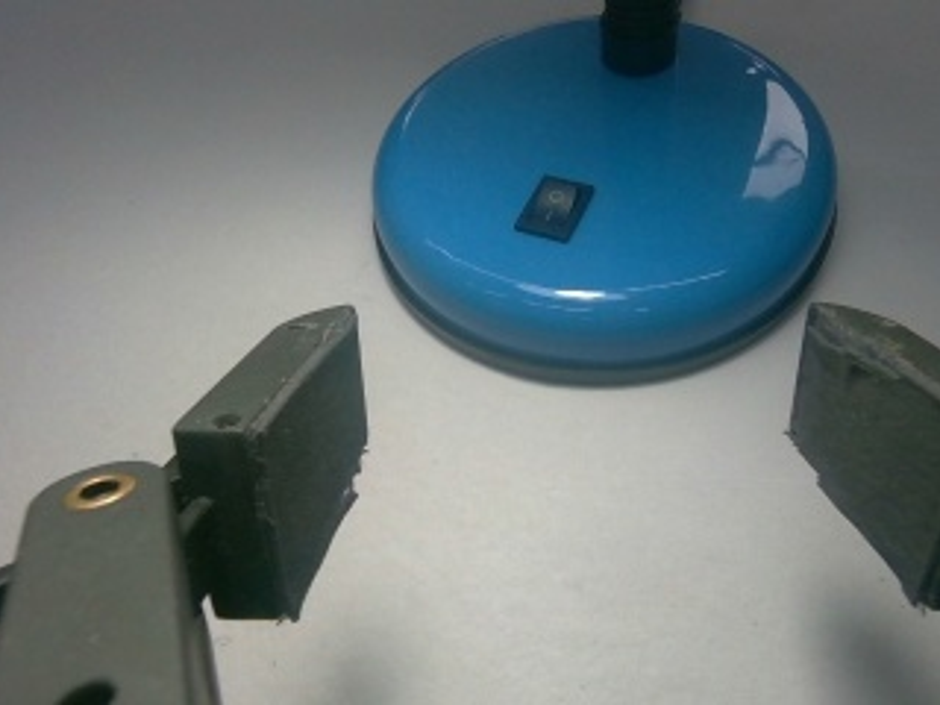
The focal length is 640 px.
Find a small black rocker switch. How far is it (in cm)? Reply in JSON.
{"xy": [553, 207], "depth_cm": 17.0}
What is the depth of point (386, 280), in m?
0.196
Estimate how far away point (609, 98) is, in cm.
19.7
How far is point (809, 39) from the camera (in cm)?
24.9
